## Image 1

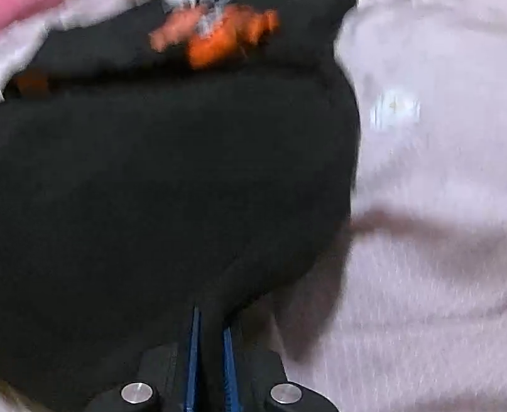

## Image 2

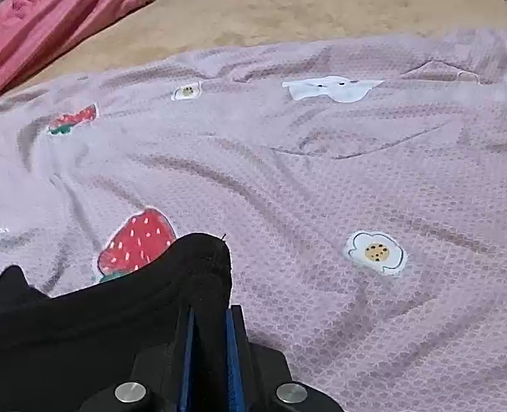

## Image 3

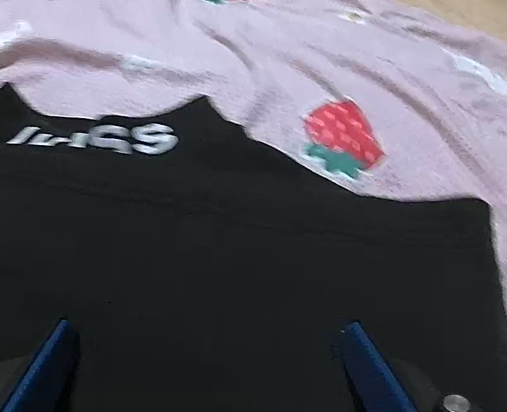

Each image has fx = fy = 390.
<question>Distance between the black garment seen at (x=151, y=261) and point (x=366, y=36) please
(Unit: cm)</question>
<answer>Around 31.0 cm, point to point.</answer>
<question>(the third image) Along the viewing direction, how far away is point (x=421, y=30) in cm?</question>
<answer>It's 37.3 cm away.</answer>
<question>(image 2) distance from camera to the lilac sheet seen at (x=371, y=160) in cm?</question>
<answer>25.7 cm or so.</answer>
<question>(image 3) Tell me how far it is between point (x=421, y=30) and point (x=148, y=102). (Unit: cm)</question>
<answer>approx 32.5 cm</answer>
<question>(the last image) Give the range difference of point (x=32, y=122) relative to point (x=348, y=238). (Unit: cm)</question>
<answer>4.0 cm behind.</answer>
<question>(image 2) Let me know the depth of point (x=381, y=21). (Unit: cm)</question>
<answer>57.2 cm.</answer>
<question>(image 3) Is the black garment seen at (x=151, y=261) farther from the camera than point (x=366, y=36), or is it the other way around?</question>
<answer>Point (x=366, y=36) is more distant.</answer>
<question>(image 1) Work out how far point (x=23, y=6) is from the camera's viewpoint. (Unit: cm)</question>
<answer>It's about 63.4 cm away.</answer>
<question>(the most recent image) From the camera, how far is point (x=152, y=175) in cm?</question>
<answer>16.5 cm or so.</answer>
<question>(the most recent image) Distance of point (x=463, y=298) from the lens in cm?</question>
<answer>13.3 cm or so.</answer>
